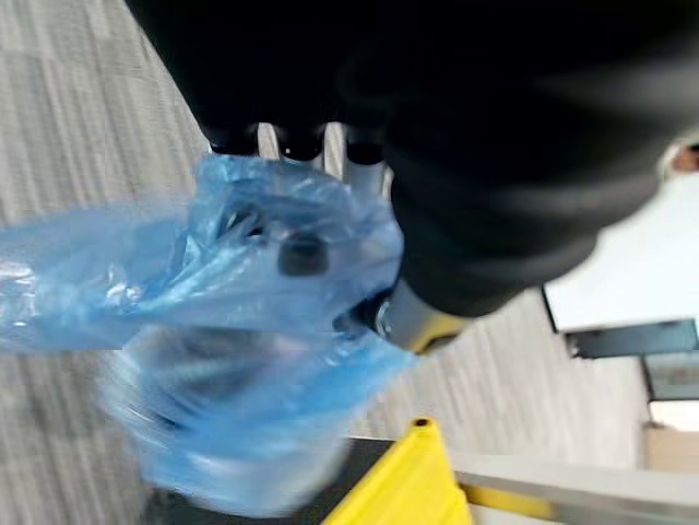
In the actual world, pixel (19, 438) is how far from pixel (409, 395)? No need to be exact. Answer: 863 mm
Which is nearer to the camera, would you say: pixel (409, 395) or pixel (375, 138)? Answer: Pixel (375, 138)
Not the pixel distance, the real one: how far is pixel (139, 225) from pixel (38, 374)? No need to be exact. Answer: 519 mm
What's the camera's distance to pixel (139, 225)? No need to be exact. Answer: 120 mm
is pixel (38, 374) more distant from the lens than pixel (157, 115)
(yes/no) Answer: No
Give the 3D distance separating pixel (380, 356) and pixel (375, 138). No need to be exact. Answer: 70 mm
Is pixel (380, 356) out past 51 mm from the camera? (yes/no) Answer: Yes
